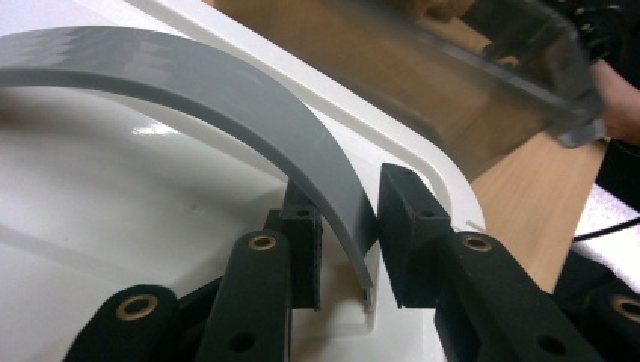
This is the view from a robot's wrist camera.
The z-distance from the camera to pixel 344,202 is ninety millimetres.
The direct distance between pixel 169,276 and pixel 248,278 works out to seventy-three millimetres.
Pixel 248,278 lies at roughly sixty-one millimetres from the camera.
Straight-line distance, pixel 103,55 to pixel 498,341: ninety-five millimetres.
